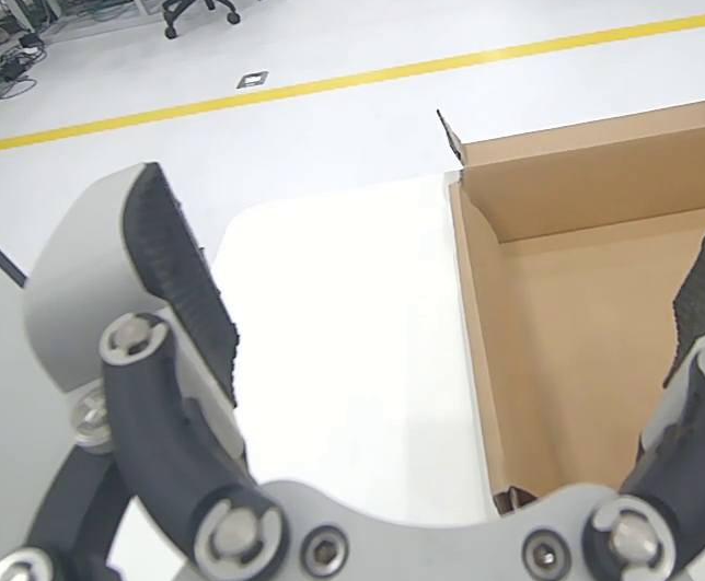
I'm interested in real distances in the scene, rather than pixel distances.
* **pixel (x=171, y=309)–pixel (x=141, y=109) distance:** 8.2 ft
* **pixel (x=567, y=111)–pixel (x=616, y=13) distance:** 2.4 ft
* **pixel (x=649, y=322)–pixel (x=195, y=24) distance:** 10.2 ft
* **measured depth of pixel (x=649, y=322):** 1.0 ft
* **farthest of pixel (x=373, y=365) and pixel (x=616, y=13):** pixel (x=616, y=13)
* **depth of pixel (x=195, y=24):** 9.3 ft
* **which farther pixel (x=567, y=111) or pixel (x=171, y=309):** pixel (x=567, y=111)
